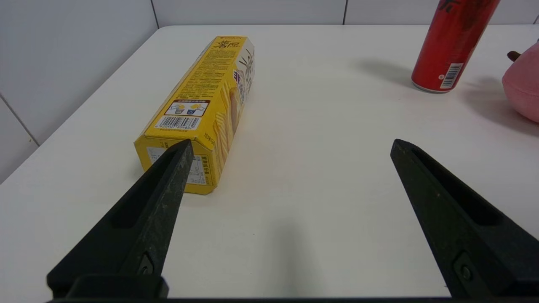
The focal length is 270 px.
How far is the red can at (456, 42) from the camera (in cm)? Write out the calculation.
Physical size ≈ 5.7 cm
Opposite edges: (429, 28), (472, 51)
Apparent size = √((472 − 429)² + (51 − 28)²) = 49 px
Distance from the camera = focal length × physical size ÷ apparent size = 270 × 5.7 ÷ 49 = 31.4 cm
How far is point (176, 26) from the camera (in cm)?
59.4
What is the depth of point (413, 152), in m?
0.111
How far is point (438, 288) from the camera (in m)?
0.173
